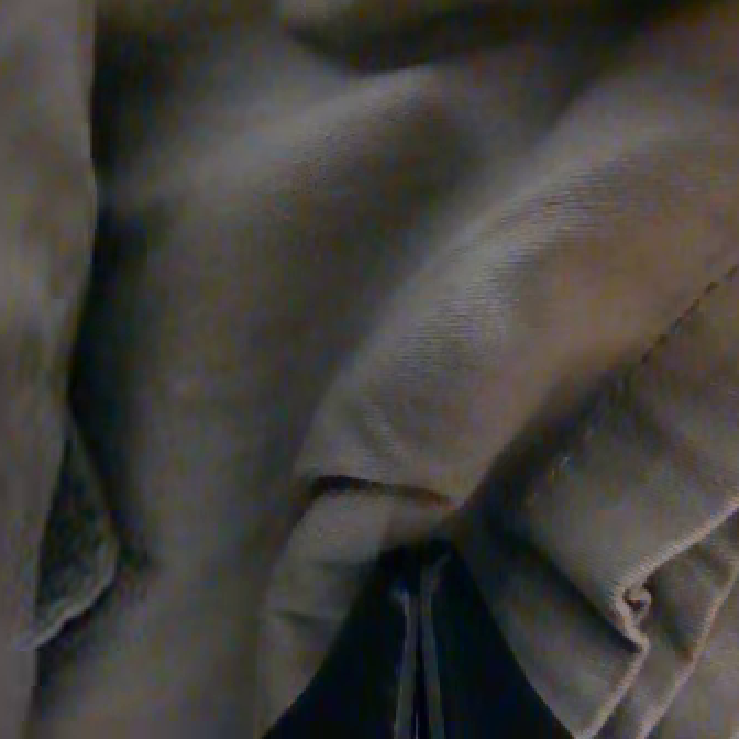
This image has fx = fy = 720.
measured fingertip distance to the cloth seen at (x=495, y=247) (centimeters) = 4.8
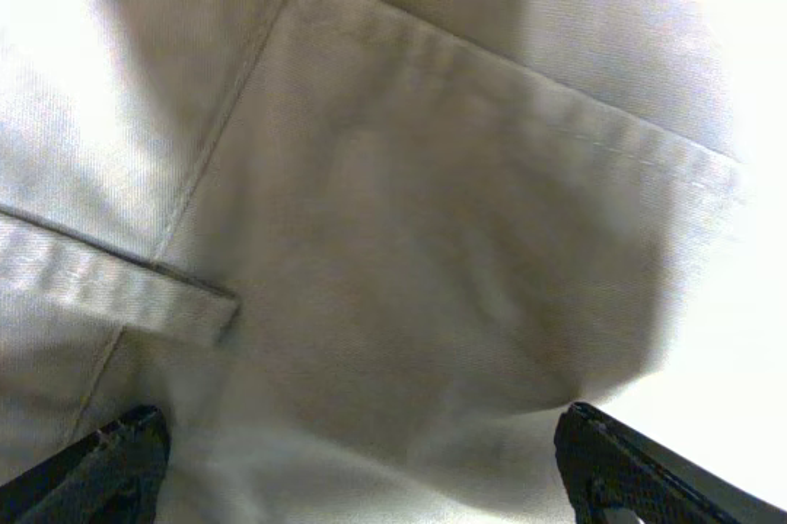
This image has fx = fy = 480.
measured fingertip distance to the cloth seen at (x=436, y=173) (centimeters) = 5.5
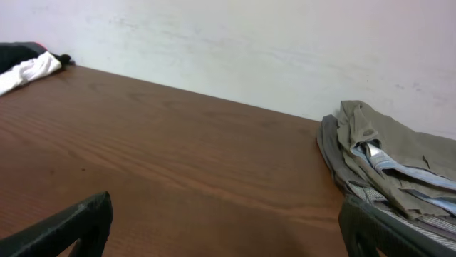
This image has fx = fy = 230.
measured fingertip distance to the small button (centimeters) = 37.5
